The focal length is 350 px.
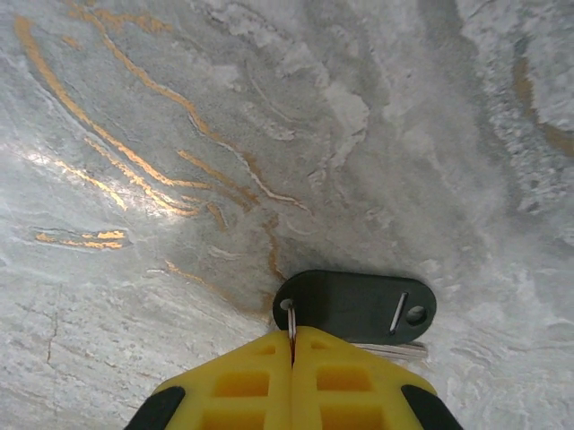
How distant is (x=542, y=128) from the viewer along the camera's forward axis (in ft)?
0.273

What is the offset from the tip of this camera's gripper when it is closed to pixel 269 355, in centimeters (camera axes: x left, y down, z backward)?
(0.5, -0.5, 1.7)

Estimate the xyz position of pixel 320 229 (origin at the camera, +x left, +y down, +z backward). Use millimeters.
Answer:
(-9, 4, -93)

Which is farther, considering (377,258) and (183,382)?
(377,258)

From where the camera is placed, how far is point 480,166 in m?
0.087

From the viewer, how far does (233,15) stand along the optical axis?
71 mm

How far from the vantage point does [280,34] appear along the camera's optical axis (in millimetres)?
72

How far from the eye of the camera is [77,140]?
0.080m

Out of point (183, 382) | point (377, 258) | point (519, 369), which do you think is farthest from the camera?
point (519, 369)

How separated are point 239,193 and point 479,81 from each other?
2.41 inches

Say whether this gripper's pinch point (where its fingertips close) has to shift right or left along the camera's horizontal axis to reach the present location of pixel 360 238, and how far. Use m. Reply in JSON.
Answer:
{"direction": "right", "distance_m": 0.018}

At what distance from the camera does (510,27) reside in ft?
0.241

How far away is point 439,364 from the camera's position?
11.6 cm

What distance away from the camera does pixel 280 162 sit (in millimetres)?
84

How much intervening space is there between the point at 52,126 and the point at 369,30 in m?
0.073

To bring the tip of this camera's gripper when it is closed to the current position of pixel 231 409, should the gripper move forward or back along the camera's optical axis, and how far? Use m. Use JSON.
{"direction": "back", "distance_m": 0.035}

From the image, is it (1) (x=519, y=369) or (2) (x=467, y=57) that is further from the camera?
(1) (x=519, y=369)

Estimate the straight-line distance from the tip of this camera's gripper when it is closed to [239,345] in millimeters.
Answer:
23

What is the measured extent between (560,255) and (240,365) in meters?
0.094

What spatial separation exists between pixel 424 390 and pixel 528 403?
99mm

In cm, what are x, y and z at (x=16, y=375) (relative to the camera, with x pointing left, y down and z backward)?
(8.7, 5.1, -11.1)

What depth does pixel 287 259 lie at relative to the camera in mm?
96

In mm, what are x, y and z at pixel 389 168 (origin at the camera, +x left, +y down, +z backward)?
(-25, -11, -86)

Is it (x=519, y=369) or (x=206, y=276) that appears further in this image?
(x=519, y=369)

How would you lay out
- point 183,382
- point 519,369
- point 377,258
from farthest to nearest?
1. point 519,369
2. point 377,258
3. point 183,382

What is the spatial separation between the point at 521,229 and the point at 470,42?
5.2 centimetres

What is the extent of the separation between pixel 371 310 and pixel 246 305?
0.037 metres
